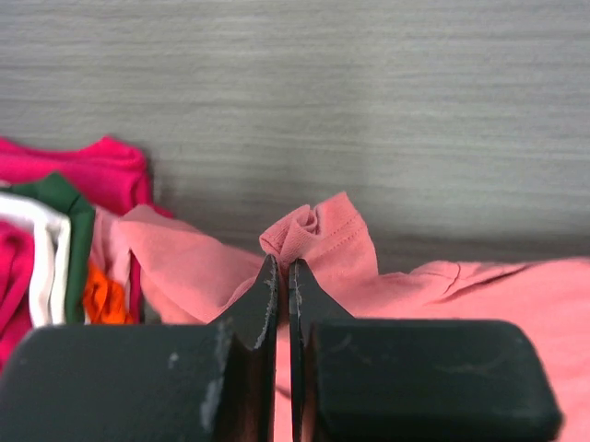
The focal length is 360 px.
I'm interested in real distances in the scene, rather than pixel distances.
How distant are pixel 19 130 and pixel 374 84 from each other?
27.5 centimetres

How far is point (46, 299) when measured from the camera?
0.659 feet

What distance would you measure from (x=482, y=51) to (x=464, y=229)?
0.12 meters

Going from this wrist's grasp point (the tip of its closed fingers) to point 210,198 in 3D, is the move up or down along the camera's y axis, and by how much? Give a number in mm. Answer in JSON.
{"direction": "up", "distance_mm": 36}

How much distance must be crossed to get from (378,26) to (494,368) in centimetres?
26.2

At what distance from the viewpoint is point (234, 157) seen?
26.3 centimetres

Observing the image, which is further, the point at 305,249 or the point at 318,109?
the point at 318,109

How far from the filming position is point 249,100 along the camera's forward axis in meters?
0.26

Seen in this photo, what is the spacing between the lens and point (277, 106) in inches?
10.12

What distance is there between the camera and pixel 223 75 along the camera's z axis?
260mm

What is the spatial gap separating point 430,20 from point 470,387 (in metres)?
0.27

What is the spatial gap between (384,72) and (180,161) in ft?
0.52

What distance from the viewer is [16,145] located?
0.28 metres

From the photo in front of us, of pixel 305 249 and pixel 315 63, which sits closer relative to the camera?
pixel 305 249

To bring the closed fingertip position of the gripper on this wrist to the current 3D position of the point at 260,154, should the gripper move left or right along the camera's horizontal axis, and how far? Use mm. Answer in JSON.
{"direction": "left", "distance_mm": 22}

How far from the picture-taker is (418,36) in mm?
242

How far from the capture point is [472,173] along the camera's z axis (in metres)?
0.24

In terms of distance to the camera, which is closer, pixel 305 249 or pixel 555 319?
pixel 305 249

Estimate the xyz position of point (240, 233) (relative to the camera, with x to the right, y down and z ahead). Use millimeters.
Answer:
(-41, 8, 266)

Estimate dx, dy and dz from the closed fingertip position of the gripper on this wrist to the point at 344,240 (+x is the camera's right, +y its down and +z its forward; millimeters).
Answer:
(26, -10, 18)

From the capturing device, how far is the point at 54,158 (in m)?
0.27

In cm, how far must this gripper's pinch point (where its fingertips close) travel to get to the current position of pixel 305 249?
1.2

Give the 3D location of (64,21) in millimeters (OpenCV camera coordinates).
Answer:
(-175, -153, 272)

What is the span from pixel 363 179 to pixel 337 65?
8.1cm

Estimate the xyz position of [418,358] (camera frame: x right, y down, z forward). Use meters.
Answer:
(0.011, 0.012, 0.032)
